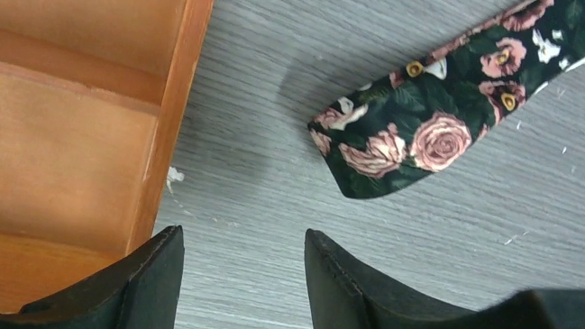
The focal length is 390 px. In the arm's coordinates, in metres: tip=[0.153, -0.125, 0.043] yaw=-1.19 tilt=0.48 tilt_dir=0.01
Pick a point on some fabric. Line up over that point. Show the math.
Fabric: at (396, 130)
Going straight down, the gripper lands at: (229, 199)
Gap right in the image ≈ 0.054 m
Gap up in the image ≈ 0.041 m
Image right, in the arm's axes = (cos(yaw), sin(yaw)) = (cos(-1.19), sin(-1.19)) = (0.372, -0.928)
Image up, in the arm's axes = (-sin(yaw), cos(yaw)) = (0.928, 0.372)
Move = gap right × image right + gap up × image up = 0.054 × (0.372, -0.928) + 0.041 × (0.928, 0.372) = (0.058, -0.035) m
New position = tip + move = (0.153, -0.125) + (0.058, -0.035) = (0.211, -0.160) m
Length of the move = √(0.058² + (-0.035)²) = 0.068 m
Lined up before the move (within 0.02 m)? 0.068 ≥ 0.02, so no
